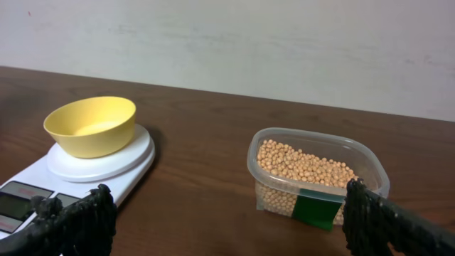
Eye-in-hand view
fingertip distance (the bowl at (89, 125)) ... 35.8 centimeters.
measured fingertip distance to the scale at (62, 176) ... 29.9 centimeters.
